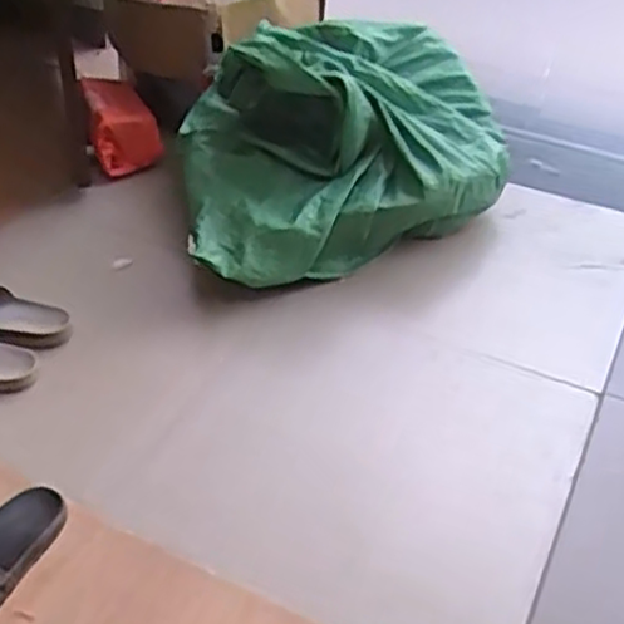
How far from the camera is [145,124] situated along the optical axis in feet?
6.466

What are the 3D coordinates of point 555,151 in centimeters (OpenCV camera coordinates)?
(55.4, -36.5, 198.3)

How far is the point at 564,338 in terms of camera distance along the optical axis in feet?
4.964

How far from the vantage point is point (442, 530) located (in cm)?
129.5

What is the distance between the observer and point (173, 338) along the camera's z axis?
1616 millimetres

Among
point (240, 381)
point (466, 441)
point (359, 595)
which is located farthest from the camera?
point (240, 381)

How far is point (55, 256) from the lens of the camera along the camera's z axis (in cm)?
171.4

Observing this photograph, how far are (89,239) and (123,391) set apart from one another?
14.68 inches

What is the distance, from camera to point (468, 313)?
156.5 cm

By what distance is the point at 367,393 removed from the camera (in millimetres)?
1450

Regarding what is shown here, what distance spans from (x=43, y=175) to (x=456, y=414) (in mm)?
1135

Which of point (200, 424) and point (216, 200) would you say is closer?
point (200, 424)

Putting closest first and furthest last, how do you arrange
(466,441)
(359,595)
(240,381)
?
1. (359,595)
2. (466,441)
3. (240,381)

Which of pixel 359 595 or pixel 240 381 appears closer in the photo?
pixel 359 595

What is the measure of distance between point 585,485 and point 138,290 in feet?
2.874

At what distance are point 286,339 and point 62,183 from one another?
0.705 m

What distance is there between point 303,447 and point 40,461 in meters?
0.422

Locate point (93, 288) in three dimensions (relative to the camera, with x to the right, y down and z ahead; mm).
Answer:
(-424, -46, 1686)

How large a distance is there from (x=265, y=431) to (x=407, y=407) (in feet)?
0.768

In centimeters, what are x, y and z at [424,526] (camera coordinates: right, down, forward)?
(16.6, 31.5, 130.4)

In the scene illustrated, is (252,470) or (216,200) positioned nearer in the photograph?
(252,470)

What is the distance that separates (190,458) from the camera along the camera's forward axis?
55.63 inches

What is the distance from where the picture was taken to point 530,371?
1474mm
